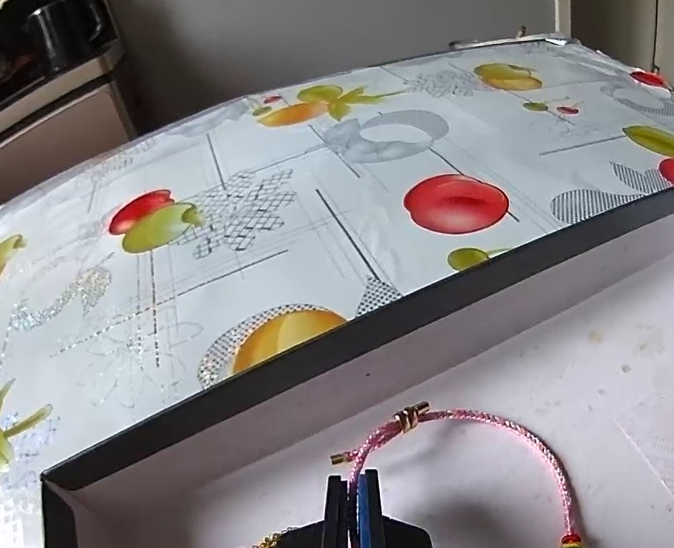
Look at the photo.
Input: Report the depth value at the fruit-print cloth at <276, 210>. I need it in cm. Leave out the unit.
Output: 27.7
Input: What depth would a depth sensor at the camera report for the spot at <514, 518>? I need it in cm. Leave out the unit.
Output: 11.7
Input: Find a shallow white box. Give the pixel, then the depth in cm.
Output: <284, 410>, 14.2 cm
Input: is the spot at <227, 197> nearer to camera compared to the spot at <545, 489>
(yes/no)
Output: No
